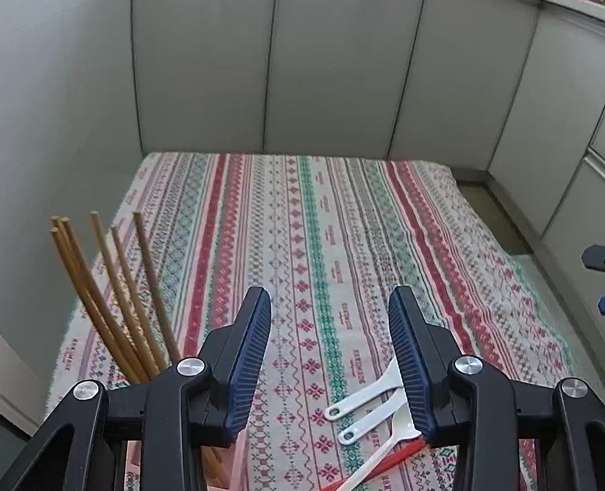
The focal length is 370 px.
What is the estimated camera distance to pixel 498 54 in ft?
2.95

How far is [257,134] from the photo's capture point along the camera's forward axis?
3.512 feet

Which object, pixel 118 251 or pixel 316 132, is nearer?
pixel 118 251

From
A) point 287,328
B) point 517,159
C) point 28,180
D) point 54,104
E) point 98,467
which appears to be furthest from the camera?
point 517,159

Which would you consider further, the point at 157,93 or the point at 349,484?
the point at 157,93

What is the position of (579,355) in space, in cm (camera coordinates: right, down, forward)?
(72.0, 31.9, 72.7)

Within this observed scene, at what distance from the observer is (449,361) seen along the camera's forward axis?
0.08 meters

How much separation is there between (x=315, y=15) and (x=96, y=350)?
35.70 inches

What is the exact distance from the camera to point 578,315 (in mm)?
772

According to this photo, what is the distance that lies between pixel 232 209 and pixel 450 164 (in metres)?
0.93

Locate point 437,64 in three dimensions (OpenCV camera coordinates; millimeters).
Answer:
(399, -533, 932)

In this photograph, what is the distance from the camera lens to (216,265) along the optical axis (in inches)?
18.33

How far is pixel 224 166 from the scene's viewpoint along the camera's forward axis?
62.7 cm

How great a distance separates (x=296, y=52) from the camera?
89.7 cm

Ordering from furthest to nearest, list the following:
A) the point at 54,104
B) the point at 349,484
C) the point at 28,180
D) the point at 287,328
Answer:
the point at 54,104, the point at 28,180, the point at 287,328, the point at 349,484

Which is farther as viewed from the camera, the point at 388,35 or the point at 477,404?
the point at 388,35

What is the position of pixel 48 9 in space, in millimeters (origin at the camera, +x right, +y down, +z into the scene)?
(-465, -392, 421)

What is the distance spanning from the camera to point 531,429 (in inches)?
2.54

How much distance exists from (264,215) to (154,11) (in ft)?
2.35

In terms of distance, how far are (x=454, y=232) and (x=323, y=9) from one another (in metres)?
0.69

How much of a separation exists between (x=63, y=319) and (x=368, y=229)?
634 millimetres

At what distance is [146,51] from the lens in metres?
0.86

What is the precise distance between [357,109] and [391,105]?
0.361 feet
